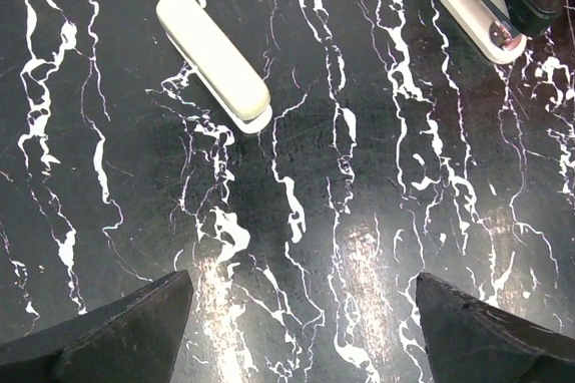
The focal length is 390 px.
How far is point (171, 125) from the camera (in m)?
0.303
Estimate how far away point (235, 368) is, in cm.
31.3
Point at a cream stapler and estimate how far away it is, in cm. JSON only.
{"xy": [227, 74], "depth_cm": 25.7}
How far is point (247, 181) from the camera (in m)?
0.310
